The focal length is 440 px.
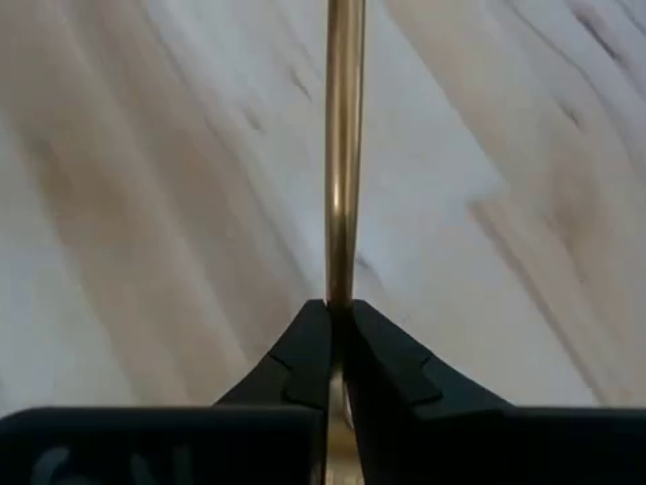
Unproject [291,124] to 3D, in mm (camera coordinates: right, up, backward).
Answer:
(-14, 51, -188)

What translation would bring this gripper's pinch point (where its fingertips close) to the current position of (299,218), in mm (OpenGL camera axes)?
(-14, 29, -70)

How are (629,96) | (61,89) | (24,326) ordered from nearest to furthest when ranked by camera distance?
(24,326)
(61,89)
(629,96)

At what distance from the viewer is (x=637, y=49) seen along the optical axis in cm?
21.0

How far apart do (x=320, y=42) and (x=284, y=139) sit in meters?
0.05

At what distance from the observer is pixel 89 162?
177 mm

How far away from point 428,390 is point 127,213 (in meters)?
0.15

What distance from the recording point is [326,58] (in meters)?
0.19

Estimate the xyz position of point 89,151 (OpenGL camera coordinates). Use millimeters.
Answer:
(-99, 39, -177)

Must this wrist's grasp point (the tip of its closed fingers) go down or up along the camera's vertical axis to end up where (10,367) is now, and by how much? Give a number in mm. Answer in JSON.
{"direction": "down", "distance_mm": 29}

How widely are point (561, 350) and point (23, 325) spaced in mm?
214

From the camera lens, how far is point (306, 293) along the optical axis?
17.4 cm

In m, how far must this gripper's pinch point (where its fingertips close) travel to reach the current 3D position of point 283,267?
0.07

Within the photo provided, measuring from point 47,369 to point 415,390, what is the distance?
15.5 centimetres

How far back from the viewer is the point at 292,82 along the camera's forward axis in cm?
19.2

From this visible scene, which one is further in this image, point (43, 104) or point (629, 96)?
point (629, 96)

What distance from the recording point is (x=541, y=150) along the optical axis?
0.642 ft

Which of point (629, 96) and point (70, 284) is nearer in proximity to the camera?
point (70, 284)

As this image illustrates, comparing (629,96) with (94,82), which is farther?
(629,96)

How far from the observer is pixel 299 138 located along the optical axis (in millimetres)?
187

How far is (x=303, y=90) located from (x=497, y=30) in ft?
0.32

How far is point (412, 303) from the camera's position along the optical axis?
0.18 m

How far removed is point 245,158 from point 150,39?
0.07 meters

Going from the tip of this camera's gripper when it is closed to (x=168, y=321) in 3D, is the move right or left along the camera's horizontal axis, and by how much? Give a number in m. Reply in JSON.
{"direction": "left", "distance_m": 0.064}

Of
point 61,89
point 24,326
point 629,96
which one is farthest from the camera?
point 629,96

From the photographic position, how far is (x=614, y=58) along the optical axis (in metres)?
0.21

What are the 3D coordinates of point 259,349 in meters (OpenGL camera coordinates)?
(-0.025, -0.042, -0.168)
